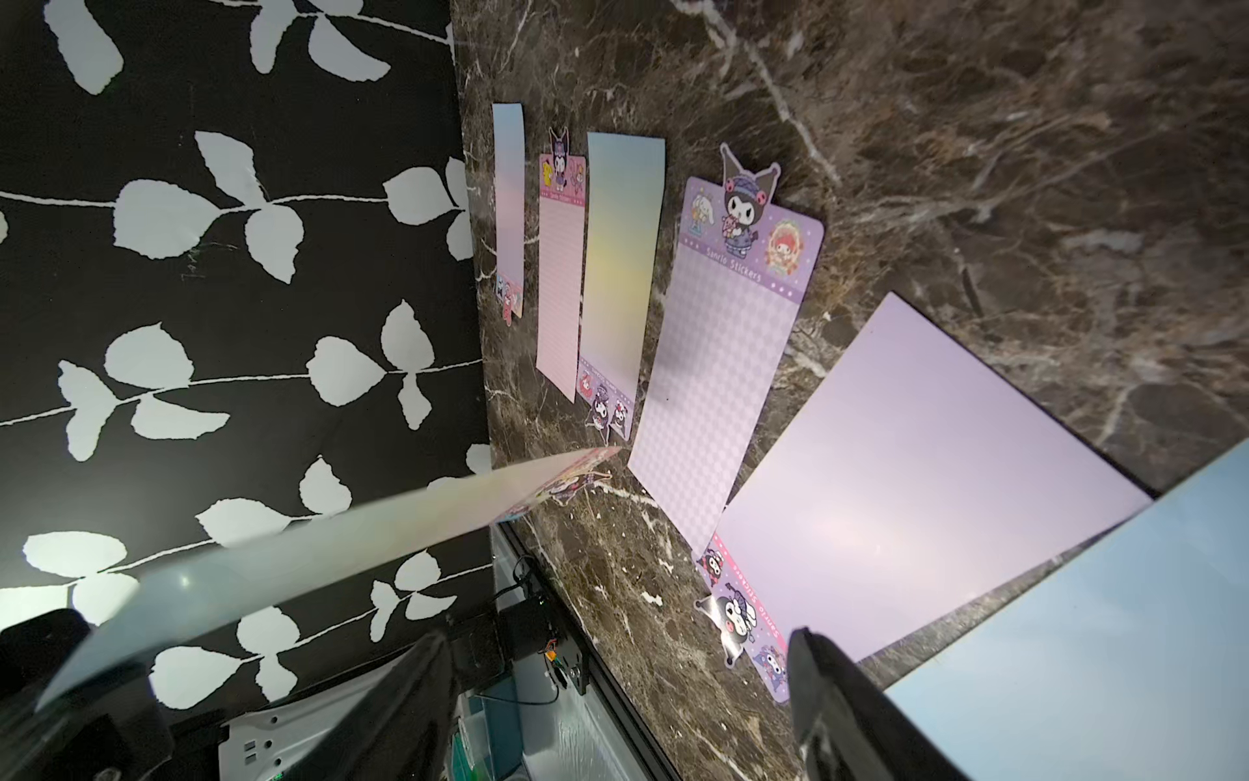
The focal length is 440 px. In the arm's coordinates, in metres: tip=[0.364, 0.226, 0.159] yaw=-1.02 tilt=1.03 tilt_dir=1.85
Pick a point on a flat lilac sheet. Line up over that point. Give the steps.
Flat lilac sheet: at (879, 487)
Spot straight below the gripper: (939, 494)
Offset right in the image ≈ -0.023 m
Offset up in the image ≈ -0.006 m
Image right, in the arm's axes = (cos(yaw), sin(yaw)) = (cos(-1.02), sin(-1.02)) = (0.523, -0.852)
Image up, in the arm's axes = (-sin(yaw), cos(yaw)) = (0.852, 0.523)
Move = offset right * image right + offset up * image up = -0.023 * (0.523, -0.852) + (-0.006) * (0.852, 0.523) = (-0.017, 0.016) m
Goal = tip + move = (0.364, 0.226) + (-0.017, 0.016) = (0.347, 0.242) m
Length of the move = sqrt((-0.017)^2 + 0.016^2) = 0.023 m
Lined up to begin with (within 0.02 m)? 0.023 >= 0.02, so no
